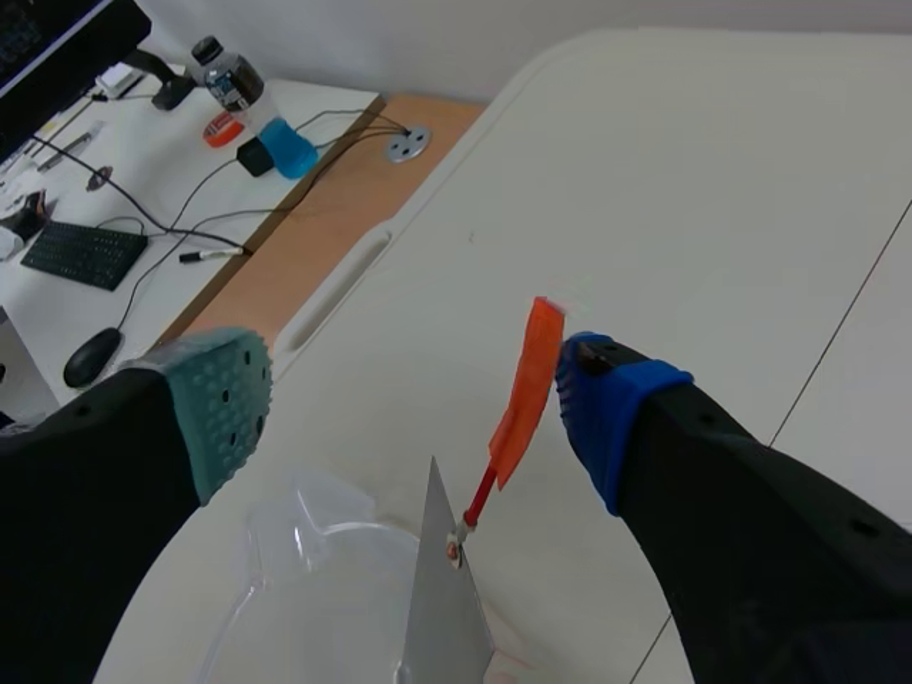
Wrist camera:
Question: check: width of the blue solution < 2.8 centimeters? Write 1 for yes and 0 for no.
Answer: 0

